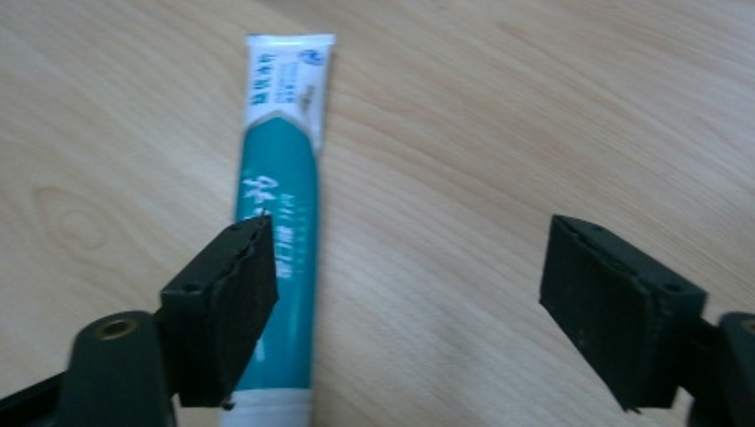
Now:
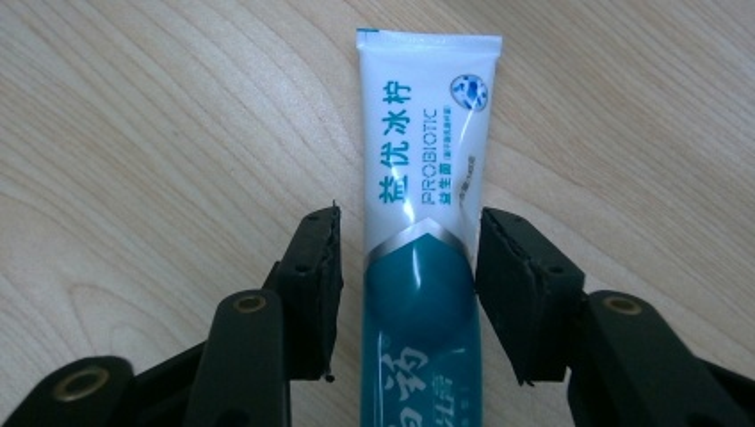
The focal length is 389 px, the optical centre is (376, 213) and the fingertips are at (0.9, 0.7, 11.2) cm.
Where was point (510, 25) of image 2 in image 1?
[345, 35]
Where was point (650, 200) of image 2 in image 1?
[436, 116]
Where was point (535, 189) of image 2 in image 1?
[363, 114]
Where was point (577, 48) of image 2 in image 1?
[386, 44]
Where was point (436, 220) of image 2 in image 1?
[283, 110]
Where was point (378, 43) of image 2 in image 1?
[260, 42]
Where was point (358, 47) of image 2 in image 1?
[248, 44]
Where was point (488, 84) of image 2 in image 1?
[325, 55]
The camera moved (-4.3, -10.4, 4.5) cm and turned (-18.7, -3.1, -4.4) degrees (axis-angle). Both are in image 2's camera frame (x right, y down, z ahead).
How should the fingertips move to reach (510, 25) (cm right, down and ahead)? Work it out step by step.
In image 1: (345, 35)
Lens distortion: small
Without the rotation = (345, 35) rotated by (18.7, 3.1, 4.4) degrees = (384, -154)
Disparity in y = -154 - 25 = -179 px
Pixels from centre = -154 - 213 = -367 px
Depth = (focal length * move down - pixels from centre * move ahead) / disparity = (389 * (-10.4) - (-367) * 4.5) / (-179) = (-4045.6 - (-1651.5)) / (-179) = -2394.1 / (-179) = 13.4 cm
Right of the camera = (x - centre x) * depth / focal length = (510 - 376) * 13.4 / 389 = 4.6 cm
Down from the camera = (y - centre y) * depth / focal length = (25 - 213) * 13.4 / 389 = -6.5 cm
Offset = (right, down, depth) - fingertips = (4.6, -6.5, 13.4) - (0.9, 0.7, 11.2) = (3.7, -7.2, 2.2) cm
Would the fingertips close on that exact spot? no
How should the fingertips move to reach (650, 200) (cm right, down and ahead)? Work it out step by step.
In image 1: (436, 116)
Lens distortion: small
Without the rotation = (436, 116) rotated by (18.7, 3.1, 4.4) degrees = (483, -32)
Disparity in y = -32 - 200 = -232 px
Pixels from centre = -32 - 213 = -245 px
Depth = (focal length * move down - pixels from centre * move ahead) / disparity = (389 * (-10.4) - (-245) * 4.5) / (-232) = (-4045.6 - (-1102.5)) / (-232) = -2943.1 / (-232) = 12.7 cm
Right of the camera ≈ 9.1 cm
Down from the camera ≈ -0.4 cm
Offset = (right, down, depth) - fingertips = (9.1, -0.4, 12.7) - (0.9, 0.7, 11.2) = (8.2, -1.1, 1.5) cm
Would the fingertips close on that exact spot? no
